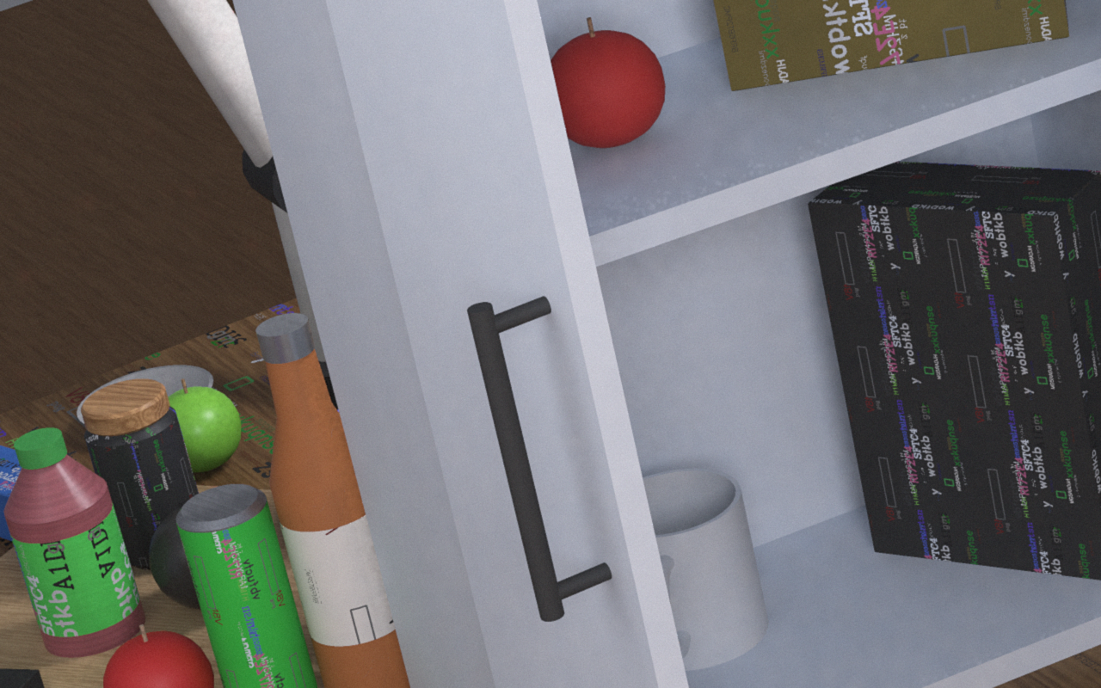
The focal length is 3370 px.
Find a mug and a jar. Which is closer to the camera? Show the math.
Mug: at (707, 564), depth ~ 185.3 cm
Jar: at (138, 458), depth ~ 213.3 cm
Depths: 185.3 < 213.3
Answer: mug
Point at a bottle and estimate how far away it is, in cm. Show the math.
Location: (70, 550)
Endpoints: (35, 430), (100, 652)
Size in the image = sqrt((100 - 35)**2 + (652 - 430)**2) = 231 px
Real size ~ 14.4 cm
Distance from the camera = focal length * real size / size in the image = 3370 * 14.4 / 231 = 210.1 cm
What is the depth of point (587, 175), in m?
1.729
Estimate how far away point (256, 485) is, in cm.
226.2
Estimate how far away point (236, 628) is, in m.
1.924
